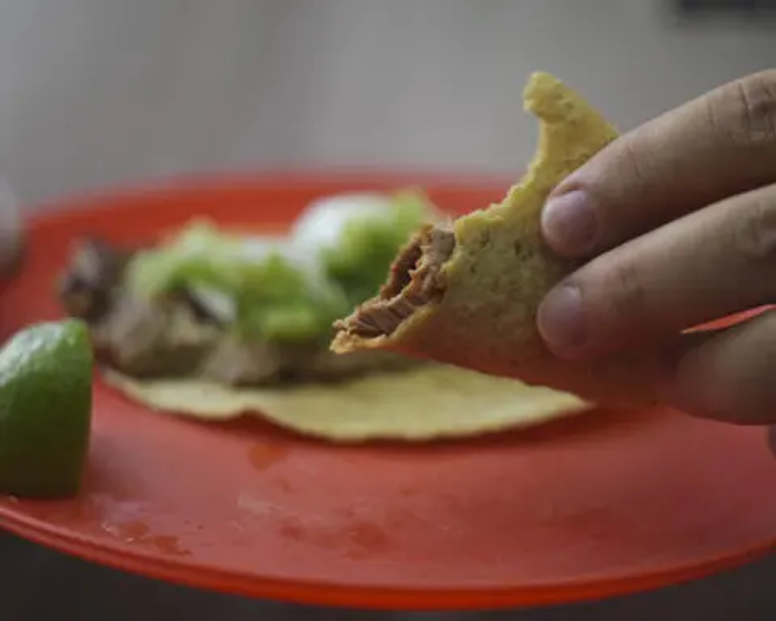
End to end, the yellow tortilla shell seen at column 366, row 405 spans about 13.0 centimetres.
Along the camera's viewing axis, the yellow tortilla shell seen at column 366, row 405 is 51.8 centimetres out.
